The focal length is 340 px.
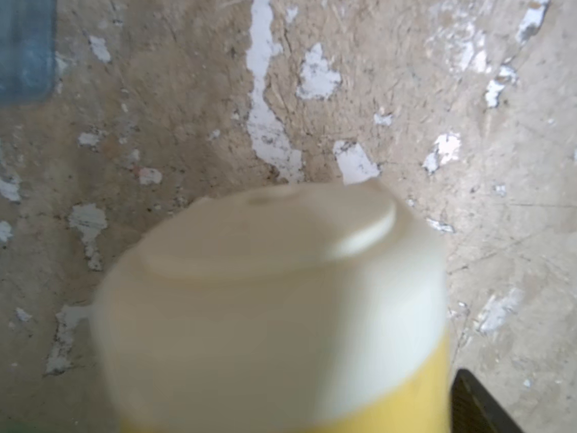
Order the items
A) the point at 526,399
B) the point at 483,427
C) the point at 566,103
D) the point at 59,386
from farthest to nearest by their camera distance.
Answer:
the point at 59,386
the point at 526,399
the point at 566,103
the point at 483,427

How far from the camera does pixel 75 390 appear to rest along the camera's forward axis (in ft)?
0.50

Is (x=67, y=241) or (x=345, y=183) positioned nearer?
(x=345, y=183)

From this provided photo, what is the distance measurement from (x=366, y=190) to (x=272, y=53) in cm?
5.1

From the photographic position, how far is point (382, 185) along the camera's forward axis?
0.365 feet

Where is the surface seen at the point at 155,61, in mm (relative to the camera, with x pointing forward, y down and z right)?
(115, -46, -41)

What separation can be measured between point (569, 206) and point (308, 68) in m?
0.10

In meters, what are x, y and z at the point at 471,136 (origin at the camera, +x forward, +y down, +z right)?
(0.102, -0.024, 0.060)

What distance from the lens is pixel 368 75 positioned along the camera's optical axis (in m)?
0.10

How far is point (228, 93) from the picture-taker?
0.11m

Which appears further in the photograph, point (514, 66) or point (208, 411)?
point (514, 66)

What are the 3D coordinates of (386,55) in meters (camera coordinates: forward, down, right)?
(0.101, -0.047, 0.031)

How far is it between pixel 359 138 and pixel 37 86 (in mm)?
105

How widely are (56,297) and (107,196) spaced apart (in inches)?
1.68

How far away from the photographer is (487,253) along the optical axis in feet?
0.36

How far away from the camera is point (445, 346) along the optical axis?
120 mm

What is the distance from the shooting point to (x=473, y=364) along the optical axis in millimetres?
121

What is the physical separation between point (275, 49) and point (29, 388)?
0.15 m

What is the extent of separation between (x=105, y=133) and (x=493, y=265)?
0.14 m

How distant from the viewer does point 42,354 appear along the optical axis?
15.0 cm

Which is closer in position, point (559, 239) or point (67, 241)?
point (559, 239)

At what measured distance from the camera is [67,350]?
14.8 cm

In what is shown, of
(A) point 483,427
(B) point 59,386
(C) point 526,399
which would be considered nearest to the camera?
(A) point 483,427
